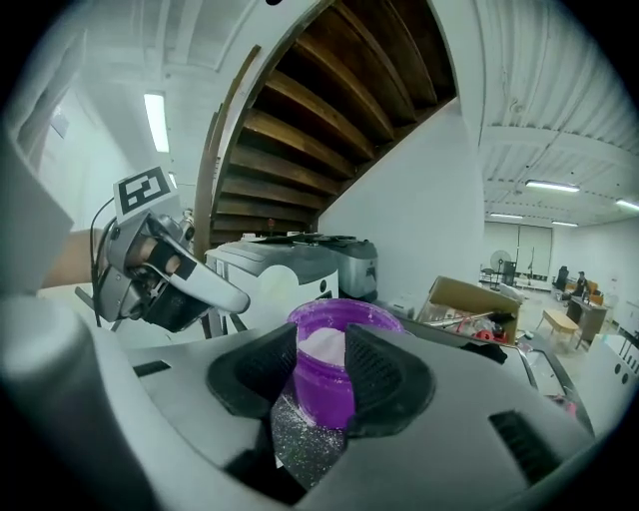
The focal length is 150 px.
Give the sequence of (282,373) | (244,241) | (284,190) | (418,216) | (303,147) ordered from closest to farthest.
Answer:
(282,373) < (244,241) < (303,147) < (418,216) < (284,190)

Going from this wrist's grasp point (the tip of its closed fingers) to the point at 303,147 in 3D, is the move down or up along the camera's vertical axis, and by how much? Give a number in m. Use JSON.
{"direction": "up", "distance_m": 0.842}

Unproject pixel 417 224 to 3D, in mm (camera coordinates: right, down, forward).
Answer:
(864, -236, 1185)

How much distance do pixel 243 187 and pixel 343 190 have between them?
1054 millimetres

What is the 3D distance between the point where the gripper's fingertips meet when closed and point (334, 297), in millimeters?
661

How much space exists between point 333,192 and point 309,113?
3.024 feet

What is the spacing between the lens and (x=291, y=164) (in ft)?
3.942

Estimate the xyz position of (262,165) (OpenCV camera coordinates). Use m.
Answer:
(-0.447, -0.663, 1.033)

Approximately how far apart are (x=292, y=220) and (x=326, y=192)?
0.556 meters

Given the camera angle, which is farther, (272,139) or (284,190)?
(284,190)

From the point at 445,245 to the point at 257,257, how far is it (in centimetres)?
140.5

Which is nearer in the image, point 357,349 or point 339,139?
point 357,349

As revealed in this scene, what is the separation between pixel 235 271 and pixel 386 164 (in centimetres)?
155.0

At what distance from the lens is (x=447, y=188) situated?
986 mm

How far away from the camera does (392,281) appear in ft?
4.520

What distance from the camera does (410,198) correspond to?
3.916 ft

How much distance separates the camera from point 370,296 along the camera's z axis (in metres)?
1.209

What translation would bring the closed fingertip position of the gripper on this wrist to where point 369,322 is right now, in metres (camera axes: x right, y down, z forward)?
(0.099, 0.079, 0.147)

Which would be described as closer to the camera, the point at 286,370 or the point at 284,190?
the point at 286,370

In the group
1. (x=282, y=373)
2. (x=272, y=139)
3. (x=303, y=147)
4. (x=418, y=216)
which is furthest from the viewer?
(x=418, y=216)

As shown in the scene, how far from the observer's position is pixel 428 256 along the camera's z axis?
1157 mm

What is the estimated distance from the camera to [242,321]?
51.0 cm

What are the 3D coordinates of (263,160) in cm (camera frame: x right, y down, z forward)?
(-44.1, -70.5, 102.9)

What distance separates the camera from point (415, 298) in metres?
1.040

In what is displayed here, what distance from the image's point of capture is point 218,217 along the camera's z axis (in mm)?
1355

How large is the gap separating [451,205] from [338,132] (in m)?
1.087

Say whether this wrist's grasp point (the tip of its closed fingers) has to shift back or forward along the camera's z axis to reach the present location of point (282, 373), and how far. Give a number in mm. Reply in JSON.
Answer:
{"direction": "back", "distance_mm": 21}
